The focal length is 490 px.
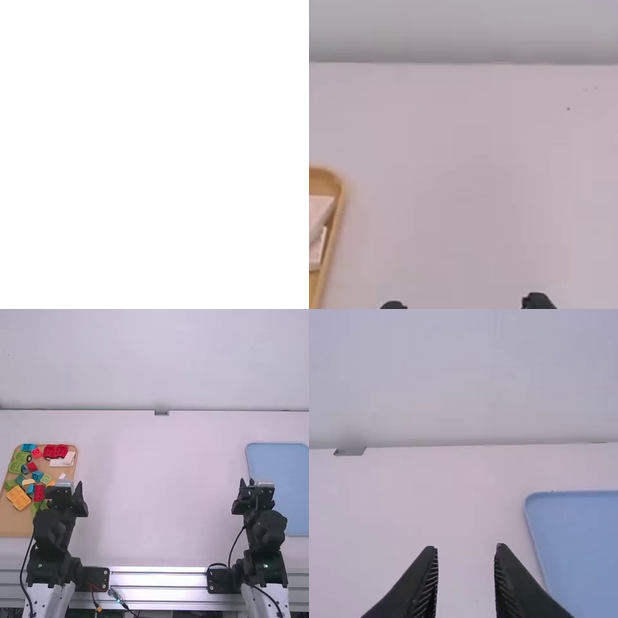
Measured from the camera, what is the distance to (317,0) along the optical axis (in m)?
0.535

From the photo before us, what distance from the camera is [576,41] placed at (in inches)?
22.44

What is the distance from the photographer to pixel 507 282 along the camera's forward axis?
339 millimetres

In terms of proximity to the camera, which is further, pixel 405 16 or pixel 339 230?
pixel 405 16

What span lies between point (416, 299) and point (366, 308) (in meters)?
0.033

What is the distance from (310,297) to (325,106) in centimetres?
22.5

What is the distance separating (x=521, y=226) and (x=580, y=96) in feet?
0.643

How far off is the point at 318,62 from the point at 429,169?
9.01 inches

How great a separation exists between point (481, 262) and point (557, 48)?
319 millimetres

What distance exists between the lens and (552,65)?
561mm

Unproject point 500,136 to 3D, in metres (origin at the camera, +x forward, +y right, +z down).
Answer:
(0.458, 0.035, -0.016)

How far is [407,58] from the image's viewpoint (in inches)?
22.96

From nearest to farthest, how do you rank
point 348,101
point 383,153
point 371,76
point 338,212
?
point 338,212
point 383,153
point 348,101
point 371,76

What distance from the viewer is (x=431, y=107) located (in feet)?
1.622

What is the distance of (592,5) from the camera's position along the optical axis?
21.31 inches

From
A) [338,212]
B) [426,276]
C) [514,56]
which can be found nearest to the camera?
[426,276]

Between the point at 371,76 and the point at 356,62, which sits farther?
the point at 356,62

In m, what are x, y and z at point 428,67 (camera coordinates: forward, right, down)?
(0.553, -0.040, -0.099)

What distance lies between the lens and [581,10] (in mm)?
545

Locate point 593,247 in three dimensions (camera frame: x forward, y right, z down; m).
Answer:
(0.362, 0.097, 0.069)

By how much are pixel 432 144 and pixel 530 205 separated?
0.112 m

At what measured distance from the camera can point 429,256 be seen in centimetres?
35.4

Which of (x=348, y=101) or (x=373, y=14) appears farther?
(x=373, y=14)
